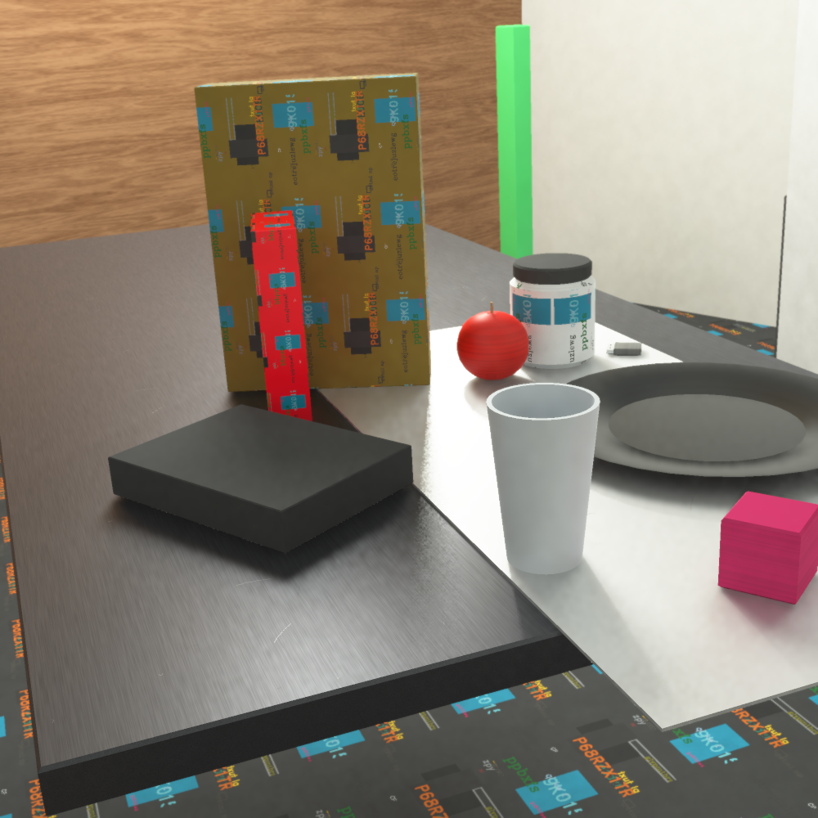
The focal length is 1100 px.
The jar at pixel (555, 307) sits 1.02 meters from the camera.
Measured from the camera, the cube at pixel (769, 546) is 0.61 meters away.
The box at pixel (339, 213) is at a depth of 0.97 meters.
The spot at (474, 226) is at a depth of 4.69 meters.
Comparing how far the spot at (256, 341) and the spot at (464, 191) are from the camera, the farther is the spot at (464, 191).
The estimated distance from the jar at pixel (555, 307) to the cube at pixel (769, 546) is 0.44 meters.
